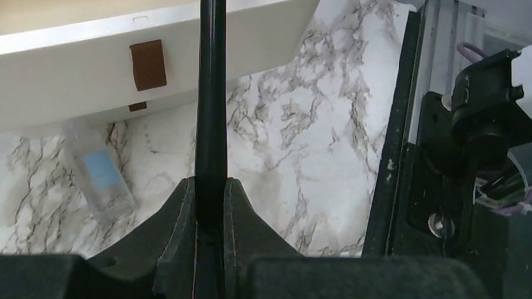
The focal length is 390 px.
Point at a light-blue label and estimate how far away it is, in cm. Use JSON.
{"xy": [101, 168], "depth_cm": 38.1}
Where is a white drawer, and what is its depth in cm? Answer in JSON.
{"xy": [1, 52], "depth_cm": 20.9}
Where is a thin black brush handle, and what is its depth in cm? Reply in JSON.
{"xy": [211, 161], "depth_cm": 13.8}
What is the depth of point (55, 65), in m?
0.230
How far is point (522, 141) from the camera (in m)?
0.360
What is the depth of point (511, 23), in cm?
61.9
